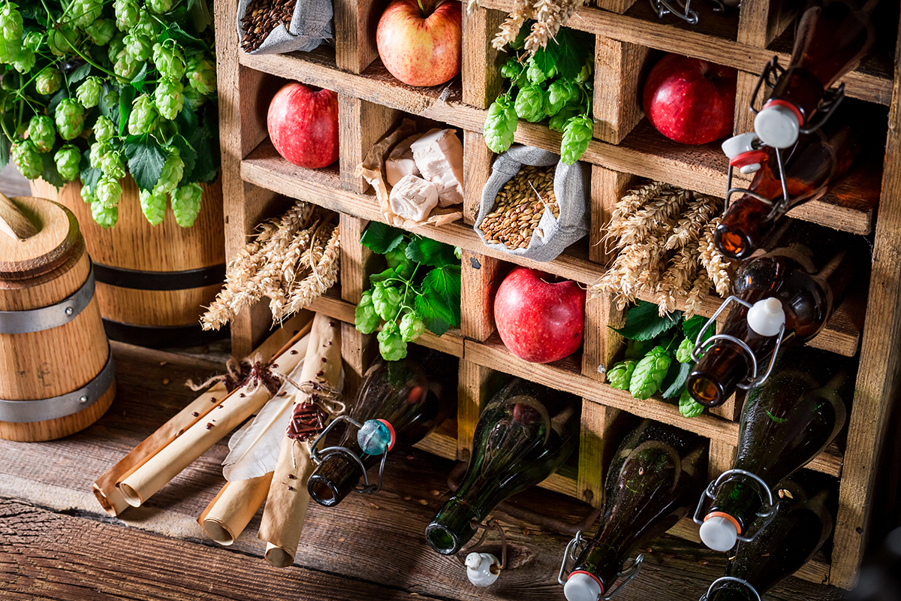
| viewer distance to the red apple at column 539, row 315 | 122.0 cm. |
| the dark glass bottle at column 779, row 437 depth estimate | 114.9 cm. |
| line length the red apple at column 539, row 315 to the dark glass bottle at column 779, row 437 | 21.2 cm. |
